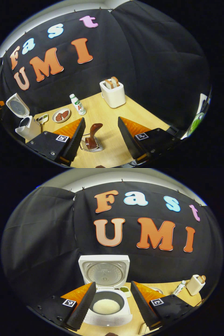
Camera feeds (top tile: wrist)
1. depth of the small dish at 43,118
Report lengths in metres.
0.429 metres
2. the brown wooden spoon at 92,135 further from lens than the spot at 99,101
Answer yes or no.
No
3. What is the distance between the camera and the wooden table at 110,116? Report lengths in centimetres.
42.3 centimetres
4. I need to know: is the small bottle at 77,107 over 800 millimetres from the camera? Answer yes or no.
No
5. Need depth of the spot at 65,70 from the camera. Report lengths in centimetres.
61.5 centimetres
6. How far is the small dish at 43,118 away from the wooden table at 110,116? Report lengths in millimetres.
705 millimetres
